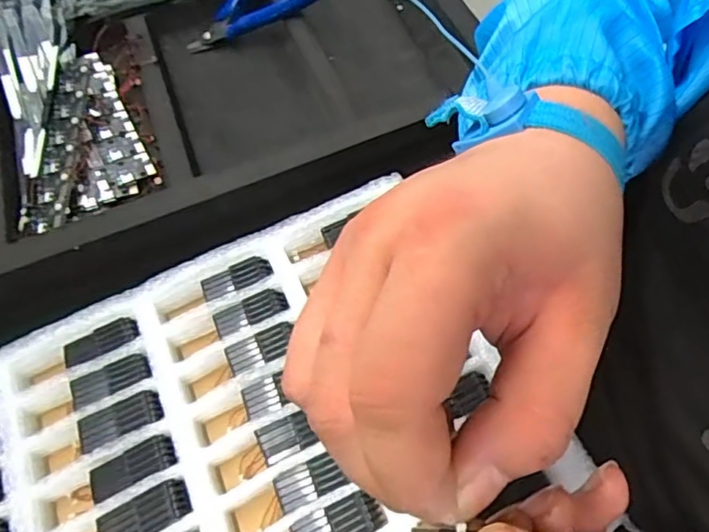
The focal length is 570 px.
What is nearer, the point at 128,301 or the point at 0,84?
the point at 128,301

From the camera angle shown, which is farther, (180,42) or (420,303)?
(180,42)

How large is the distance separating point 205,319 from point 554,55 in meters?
0.23

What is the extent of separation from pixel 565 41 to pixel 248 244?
0.21 m

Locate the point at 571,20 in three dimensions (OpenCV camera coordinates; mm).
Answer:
(88, -100, 216)

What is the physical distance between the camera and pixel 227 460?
313mm

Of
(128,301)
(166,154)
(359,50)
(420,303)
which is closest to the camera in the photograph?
(420,303)

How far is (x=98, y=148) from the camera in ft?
1.34

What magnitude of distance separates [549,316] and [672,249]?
0.11 metres

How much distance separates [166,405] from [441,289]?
230 mm

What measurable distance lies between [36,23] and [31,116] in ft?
0.27

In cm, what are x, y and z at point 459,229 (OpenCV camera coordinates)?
(2.5, -0.9, 13.4)

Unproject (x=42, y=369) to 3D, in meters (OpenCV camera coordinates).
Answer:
(-0.174, 0.058, 0.352)

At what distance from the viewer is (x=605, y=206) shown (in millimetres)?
164

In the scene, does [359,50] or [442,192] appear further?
[359,50]

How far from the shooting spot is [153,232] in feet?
1.26

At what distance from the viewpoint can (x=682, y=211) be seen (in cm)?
21.9

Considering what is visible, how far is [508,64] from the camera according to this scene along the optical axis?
225 mm

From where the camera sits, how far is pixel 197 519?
0.948 feet

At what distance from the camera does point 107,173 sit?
1.321 feet

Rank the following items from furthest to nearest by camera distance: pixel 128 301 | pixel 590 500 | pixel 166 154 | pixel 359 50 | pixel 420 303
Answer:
pixel 359 50
pixel 166 154
pixel 128 301
pixel 590 500
pixel 420 303

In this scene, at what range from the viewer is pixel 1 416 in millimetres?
325

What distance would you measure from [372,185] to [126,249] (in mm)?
165
